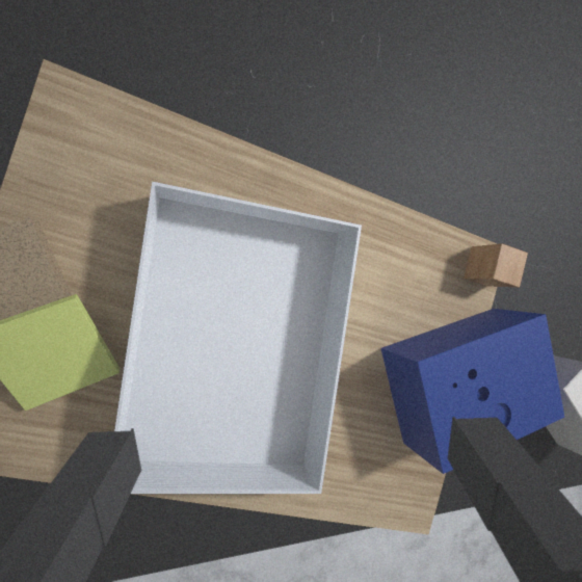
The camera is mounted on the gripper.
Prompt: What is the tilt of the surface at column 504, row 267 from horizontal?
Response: about 0 degrees

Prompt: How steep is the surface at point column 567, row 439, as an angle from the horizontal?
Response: about 90 degrees

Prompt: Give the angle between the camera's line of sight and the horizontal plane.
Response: about 75 degrees

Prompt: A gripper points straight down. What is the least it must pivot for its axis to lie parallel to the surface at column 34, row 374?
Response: about 68 degrees

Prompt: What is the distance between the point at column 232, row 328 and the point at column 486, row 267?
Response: about 253 mm

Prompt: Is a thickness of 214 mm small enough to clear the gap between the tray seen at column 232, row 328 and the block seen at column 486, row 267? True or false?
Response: false

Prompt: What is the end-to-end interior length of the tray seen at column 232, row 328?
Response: about 221 mm

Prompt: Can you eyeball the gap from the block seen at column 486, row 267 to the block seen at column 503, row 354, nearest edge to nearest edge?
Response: about 25 mm

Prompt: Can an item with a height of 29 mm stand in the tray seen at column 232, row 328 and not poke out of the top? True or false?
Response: true

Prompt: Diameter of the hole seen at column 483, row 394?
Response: about 13 mm

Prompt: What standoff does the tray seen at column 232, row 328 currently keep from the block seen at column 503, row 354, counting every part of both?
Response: about 61 mm

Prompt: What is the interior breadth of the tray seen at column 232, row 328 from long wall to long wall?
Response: about 161 mm

